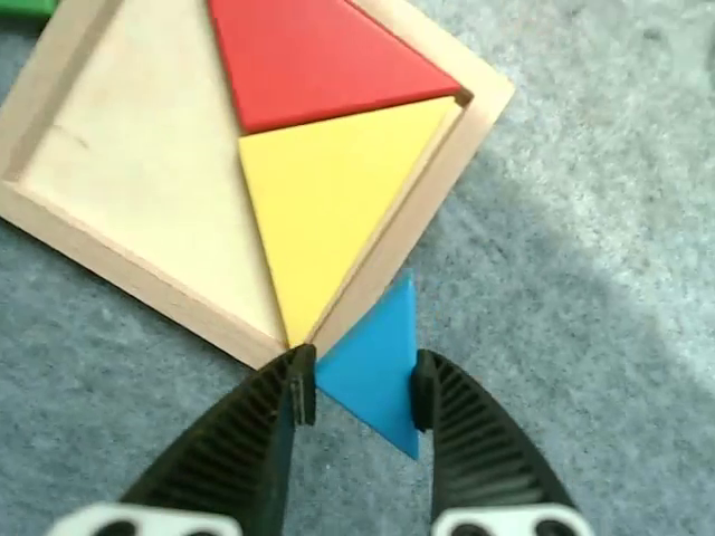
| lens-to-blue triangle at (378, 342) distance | 11.8 cm. |
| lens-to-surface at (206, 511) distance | 7.6 cm. |
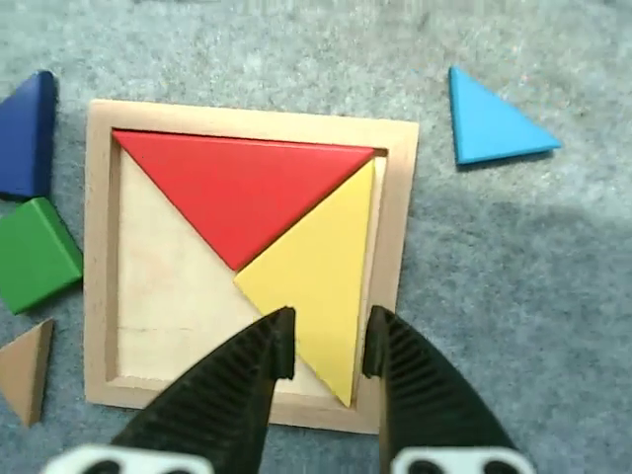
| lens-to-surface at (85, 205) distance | 17.1 cm. |
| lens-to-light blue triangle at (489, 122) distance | 15.4 cm. |
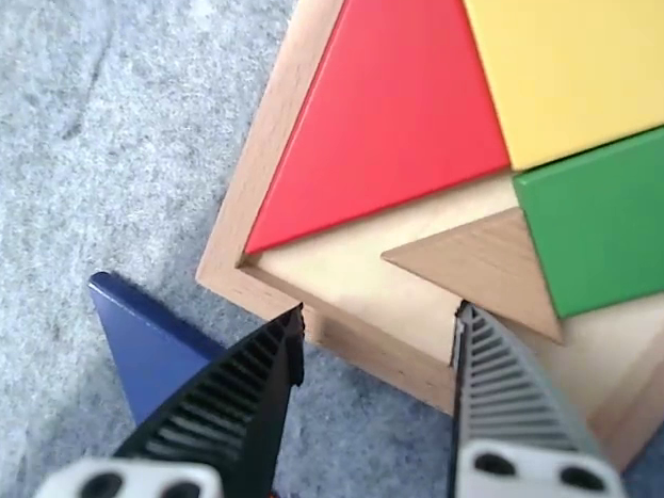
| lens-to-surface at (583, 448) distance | 7.5 cm. |
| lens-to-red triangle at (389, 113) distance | 11.1 cm. |
